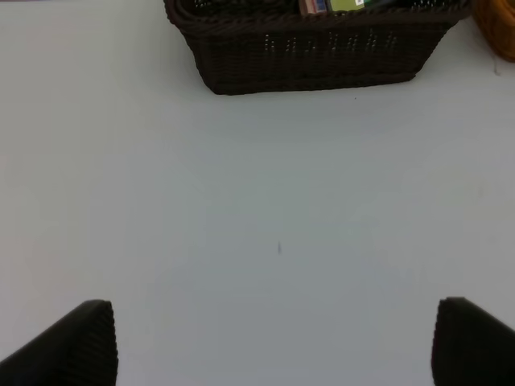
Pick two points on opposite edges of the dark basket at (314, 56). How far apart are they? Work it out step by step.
Real size: about 24.2 cm
Opposite edges: (189, 47), (434, 47)
Size in pixels = 434 - 189 = 245 px
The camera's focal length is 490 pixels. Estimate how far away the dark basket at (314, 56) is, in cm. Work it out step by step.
Depth = focal length * real size / size in pixels = 490 * 24.2 / 245 = 48.4 cm
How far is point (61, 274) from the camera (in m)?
0.404
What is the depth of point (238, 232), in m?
0.425
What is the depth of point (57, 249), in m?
0.417
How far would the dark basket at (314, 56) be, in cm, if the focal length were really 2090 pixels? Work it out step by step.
Depth = focal length * real size / size in pixels = 2090 * 24.2 / 245 = 206.4 cm
